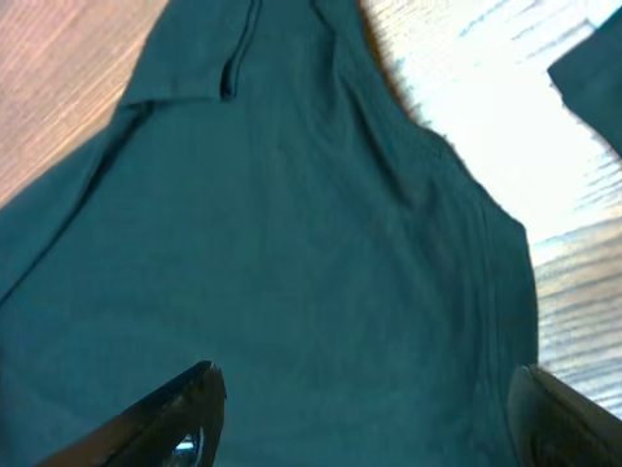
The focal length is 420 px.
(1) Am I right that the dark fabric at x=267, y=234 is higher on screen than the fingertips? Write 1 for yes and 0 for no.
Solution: 1.
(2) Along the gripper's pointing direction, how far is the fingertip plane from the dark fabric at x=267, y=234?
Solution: 18.3 cm in the pointing direction.
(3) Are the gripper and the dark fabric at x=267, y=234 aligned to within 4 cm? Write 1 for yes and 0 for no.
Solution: 0
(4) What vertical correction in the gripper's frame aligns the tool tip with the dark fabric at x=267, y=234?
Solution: Move the gripper 4.7 cm down.
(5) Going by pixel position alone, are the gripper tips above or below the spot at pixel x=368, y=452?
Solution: The gripper tips appear above the spot at pixel x=368, y=452 in the picture.
